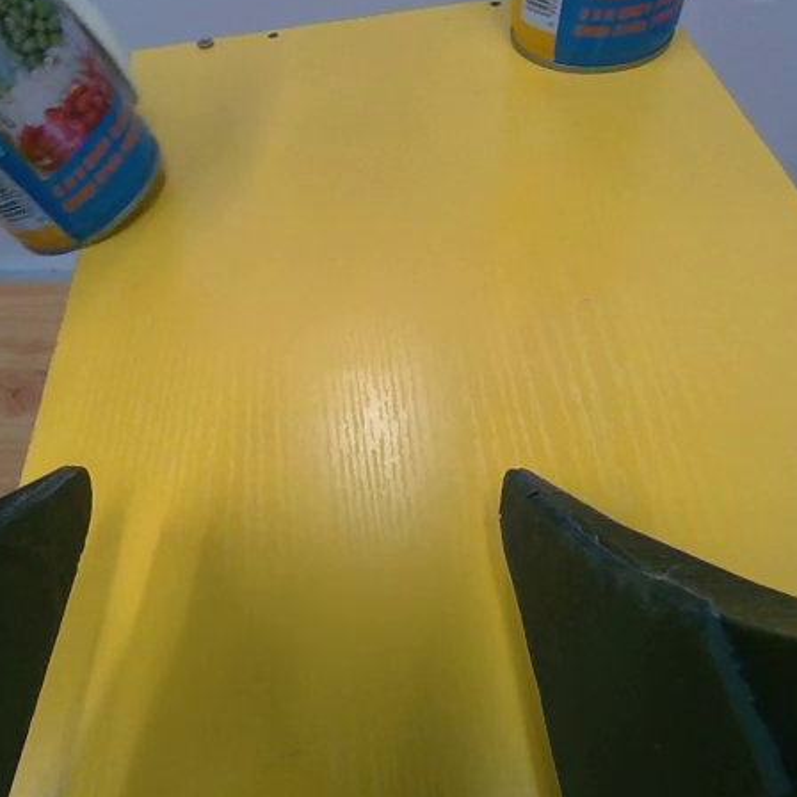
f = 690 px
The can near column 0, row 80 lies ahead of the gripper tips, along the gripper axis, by four inches.
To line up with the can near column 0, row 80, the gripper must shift left.
